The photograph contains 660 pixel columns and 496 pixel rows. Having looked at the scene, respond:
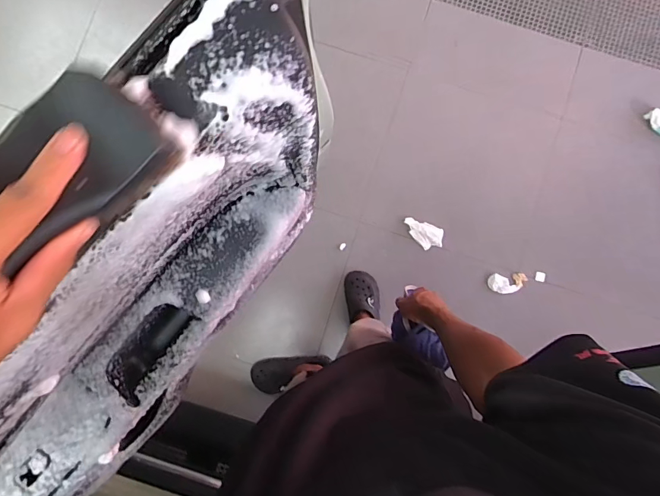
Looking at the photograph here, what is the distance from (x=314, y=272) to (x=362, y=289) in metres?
0.19

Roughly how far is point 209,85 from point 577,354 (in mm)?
372

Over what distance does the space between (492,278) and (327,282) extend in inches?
23.86

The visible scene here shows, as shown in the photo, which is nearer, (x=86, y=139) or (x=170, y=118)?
(x=86, y=139)

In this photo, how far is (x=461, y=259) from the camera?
1.58 m

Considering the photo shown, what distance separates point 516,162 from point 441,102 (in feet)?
1.28

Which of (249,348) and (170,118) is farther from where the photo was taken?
(249,348)

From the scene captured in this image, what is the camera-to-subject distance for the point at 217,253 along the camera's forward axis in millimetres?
517

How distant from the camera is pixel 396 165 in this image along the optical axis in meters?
1.55

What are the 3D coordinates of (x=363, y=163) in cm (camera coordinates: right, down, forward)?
(12.4, -31.7, 158.6)

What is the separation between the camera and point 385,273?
159.3 centimetres

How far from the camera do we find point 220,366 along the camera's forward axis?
1550 millimetres

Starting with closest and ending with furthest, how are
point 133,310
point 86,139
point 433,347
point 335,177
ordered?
point 86,139 → point 133,310 → point 433,347 → point 335,177

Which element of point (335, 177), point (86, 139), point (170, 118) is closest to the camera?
point (86, 139)

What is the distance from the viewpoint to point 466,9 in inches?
63.93

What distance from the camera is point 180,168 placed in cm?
28.9

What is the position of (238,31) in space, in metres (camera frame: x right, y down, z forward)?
(-0.060, -0.141, 0.268)

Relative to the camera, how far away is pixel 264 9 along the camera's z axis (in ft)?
0.89

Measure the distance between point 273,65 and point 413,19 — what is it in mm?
1623

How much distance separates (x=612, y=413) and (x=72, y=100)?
0.36 meters

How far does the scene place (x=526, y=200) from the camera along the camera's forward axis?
5.762 ft

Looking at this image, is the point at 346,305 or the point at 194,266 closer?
the point at 194,266

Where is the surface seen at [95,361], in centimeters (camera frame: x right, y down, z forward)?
(-28.3, 13.6, 51.6)
